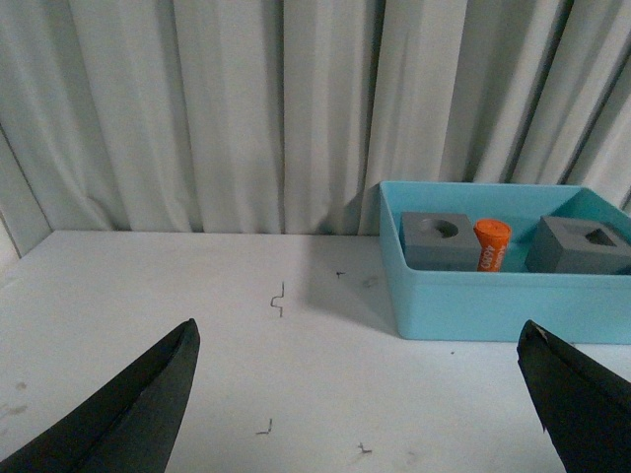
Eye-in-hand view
Q: On which side, left or right, of the fingers is the blue box at (439, 304)?
A: From what I can see, right.
Q: Moving forward 110 mm along where it's aimed, does the hand stay short of the blue box at (439, 304)? (Y/N)
A: Y
Q: Please say distance from gripper finger tip until the recessed cube at (439, 241).
A: 412 mm, roughly.
